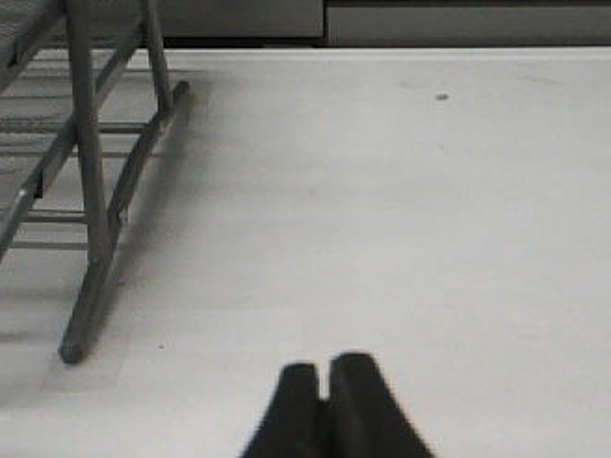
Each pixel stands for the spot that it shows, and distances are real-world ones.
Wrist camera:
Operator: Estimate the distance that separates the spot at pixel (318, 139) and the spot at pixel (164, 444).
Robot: 25.6 cm
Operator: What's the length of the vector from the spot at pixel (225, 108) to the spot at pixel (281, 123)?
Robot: 4.4 cm
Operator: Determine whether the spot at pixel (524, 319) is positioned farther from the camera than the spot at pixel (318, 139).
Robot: Nope
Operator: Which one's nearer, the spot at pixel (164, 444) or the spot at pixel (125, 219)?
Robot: The spot at pixel (164, 444)
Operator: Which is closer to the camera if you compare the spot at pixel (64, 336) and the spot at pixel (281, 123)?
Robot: The spot at pixel (64, 336)
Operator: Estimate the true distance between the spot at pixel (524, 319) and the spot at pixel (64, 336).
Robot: 20.0 cm
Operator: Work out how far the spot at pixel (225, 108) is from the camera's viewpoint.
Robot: 60.0 cm
